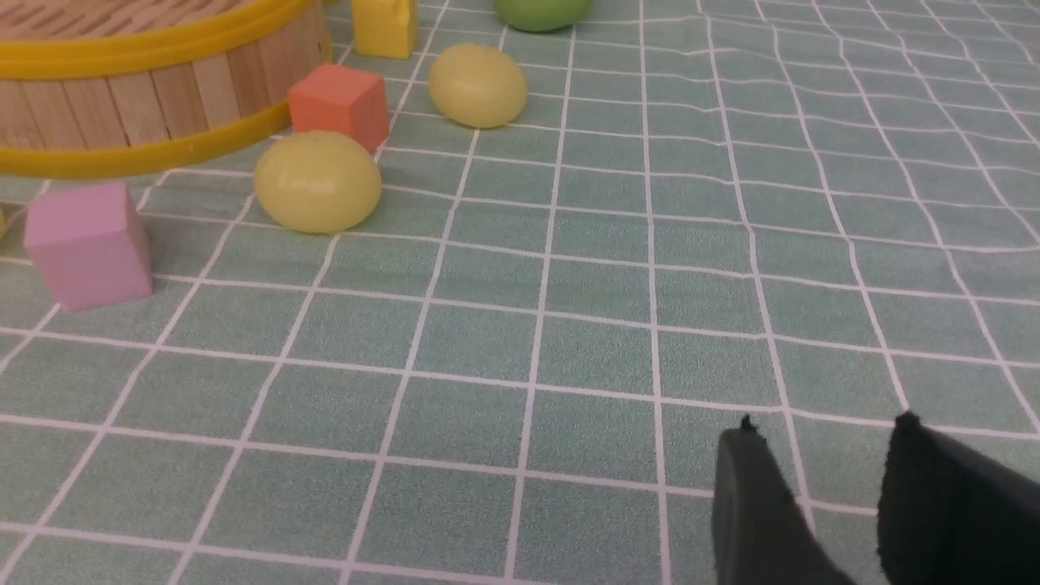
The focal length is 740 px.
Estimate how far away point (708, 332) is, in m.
0.296
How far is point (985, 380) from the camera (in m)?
0.284
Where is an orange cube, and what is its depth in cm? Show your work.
Location: (339, 103)
Opposite edges: (290, 90), (389, 117)
Size in pixels = √((389 - 290)² + (117 - 90)²) = 103 px
Real size ≈ 5.3 cm
Distance from the camera = focal length · real size / size in pixels = 740 · 5.3 / 103 = 38.1 cm
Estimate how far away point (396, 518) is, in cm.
23.3
